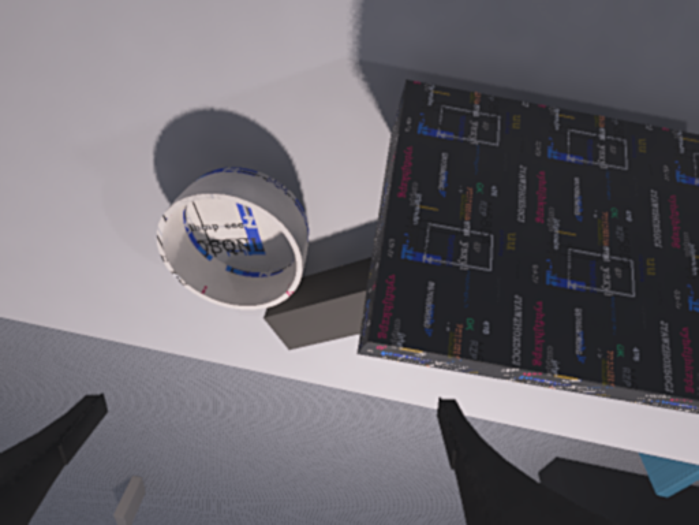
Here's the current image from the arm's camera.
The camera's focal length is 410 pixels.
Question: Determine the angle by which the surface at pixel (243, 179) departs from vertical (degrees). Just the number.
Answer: 4

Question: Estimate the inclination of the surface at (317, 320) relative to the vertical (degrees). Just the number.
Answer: 90

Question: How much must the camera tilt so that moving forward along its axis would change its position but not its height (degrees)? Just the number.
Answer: 50

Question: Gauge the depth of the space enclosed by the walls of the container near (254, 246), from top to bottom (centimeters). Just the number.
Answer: 3.3

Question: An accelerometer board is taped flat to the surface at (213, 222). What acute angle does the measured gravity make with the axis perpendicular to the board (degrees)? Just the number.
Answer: 0

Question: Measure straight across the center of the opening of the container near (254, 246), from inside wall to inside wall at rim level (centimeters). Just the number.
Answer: 8.2

